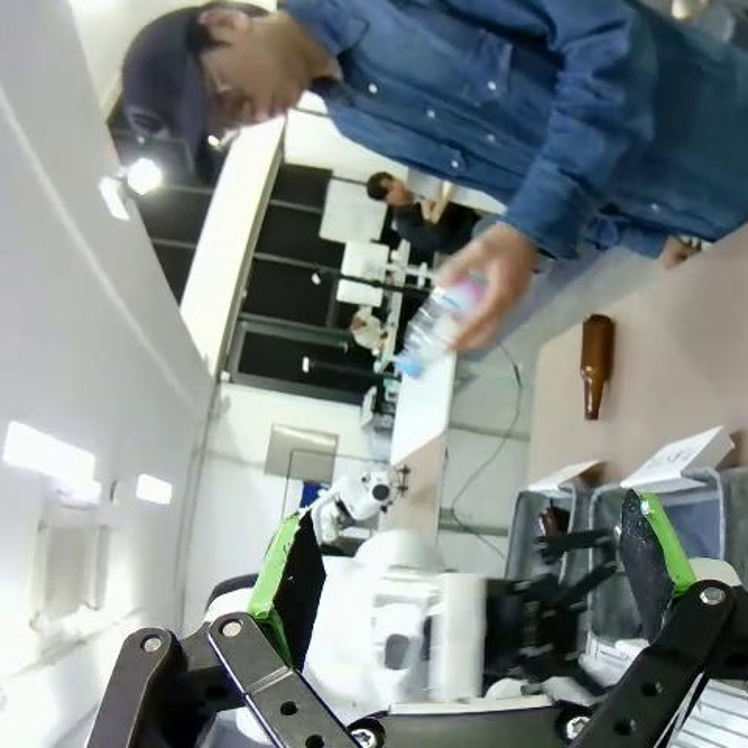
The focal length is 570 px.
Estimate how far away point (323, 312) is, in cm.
610.6
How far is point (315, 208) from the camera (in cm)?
643.1
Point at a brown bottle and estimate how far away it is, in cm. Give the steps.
Pixel: (599, 328)
Endpoints: (592, 420), (599, 316)
Span in the image = √((599 − 592)² + (420 − 316)²) = 104 px
Physical span ≈ 19.1 cm
Depth = focal length × physical span ÷ span in the image = 570 × 19.1 ÷ 104 = 104.7 cm
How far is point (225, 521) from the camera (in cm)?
537.2
